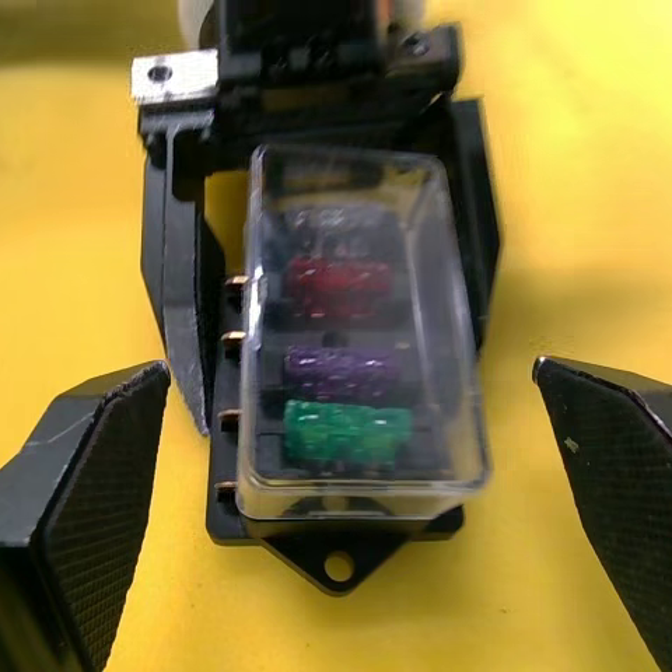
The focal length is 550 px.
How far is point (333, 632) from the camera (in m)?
0.103
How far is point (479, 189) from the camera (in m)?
0.125
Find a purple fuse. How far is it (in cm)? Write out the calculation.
Position in the image: (322, 374)
Edges: (284, 372), (399, 377)
Apparent span = √((399 - 284)² + (377 - 372)²) = 115 px
True span ≈ 2.1 cm
Depth = focal length · true span / apparent span = 550 · 2.1 / 115 = 10.0 cm
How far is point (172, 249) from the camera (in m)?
0.124
